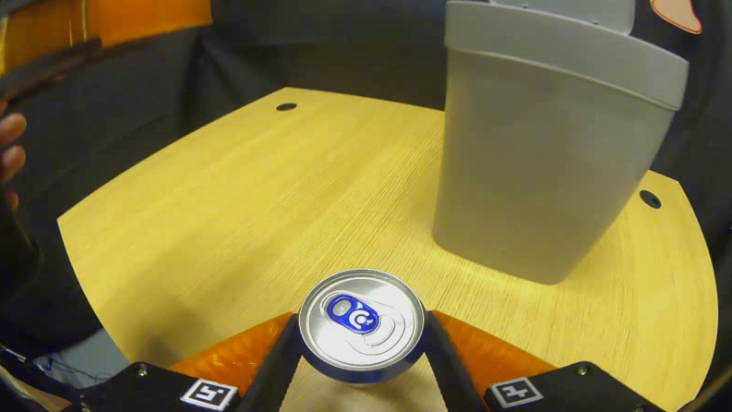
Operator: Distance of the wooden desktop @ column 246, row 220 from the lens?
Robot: The camera sees the wooden desktop @ column 246, row 220 at a depth of 36.8cm.
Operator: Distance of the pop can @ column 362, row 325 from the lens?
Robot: The camera sees the pop can @ column 362, row 325 at a depth of 12.8cm.
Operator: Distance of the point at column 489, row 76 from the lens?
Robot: The camera sees the point at column 489, row 76 at a depth of 17.8cm.
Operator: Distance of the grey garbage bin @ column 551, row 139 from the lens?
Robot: The camera sees the grey garbage bin @ column 551, row 139 at a depth of 18.1cm.
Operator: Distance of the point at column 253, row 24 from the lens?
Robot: The camera sees the point at column 253, row 24 at a depth of 66.8cm.
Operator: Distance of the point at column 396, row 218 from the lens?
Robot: The camera sees the point at column 396, row 218 at a depth of 37.0cm.
